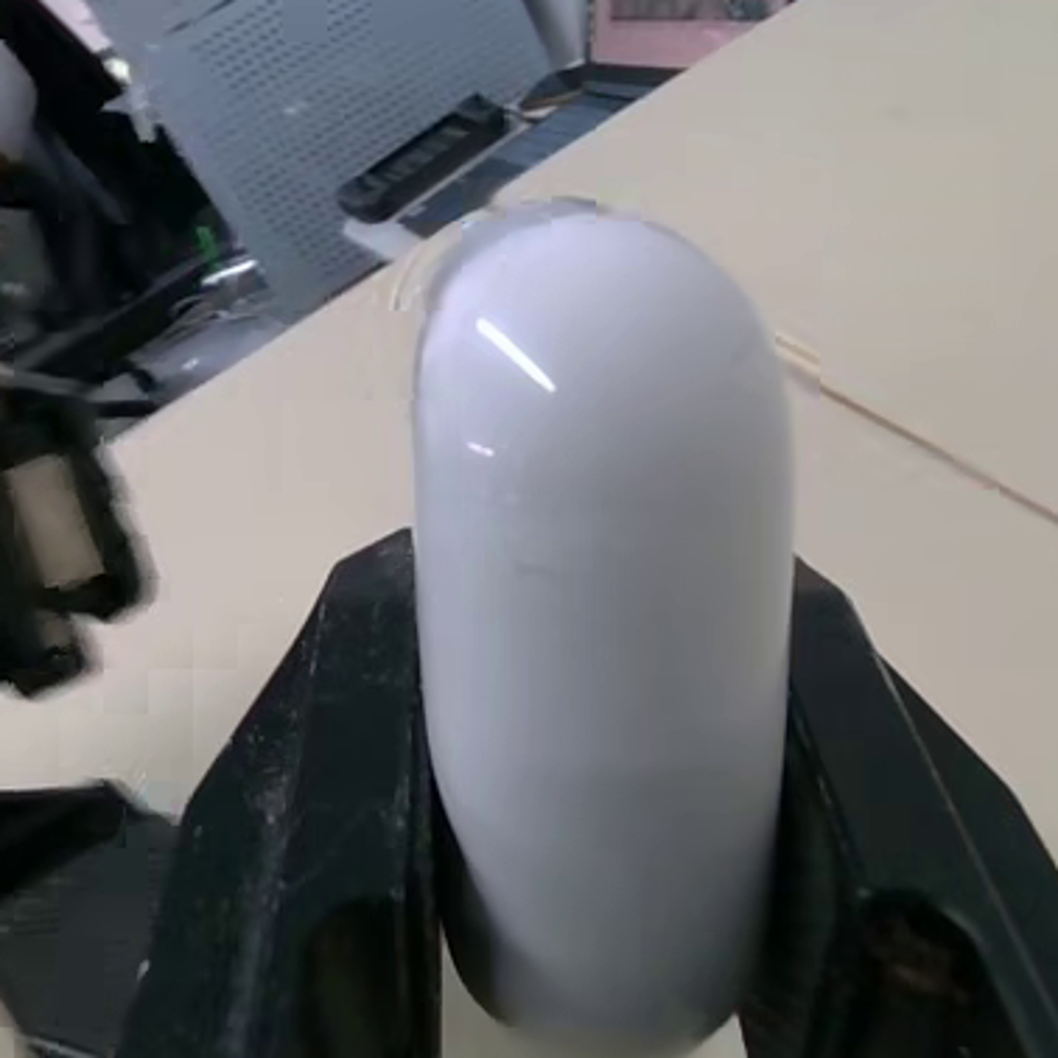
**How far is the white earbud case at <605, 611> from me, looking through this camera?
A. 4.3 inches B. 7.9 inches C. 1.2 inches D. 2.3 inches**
D.

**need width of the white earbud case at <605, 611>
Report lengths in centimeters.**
2.2 centimeters

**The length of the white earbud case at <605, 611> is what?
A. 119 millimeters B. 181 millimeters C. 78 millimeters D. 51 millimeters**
D.

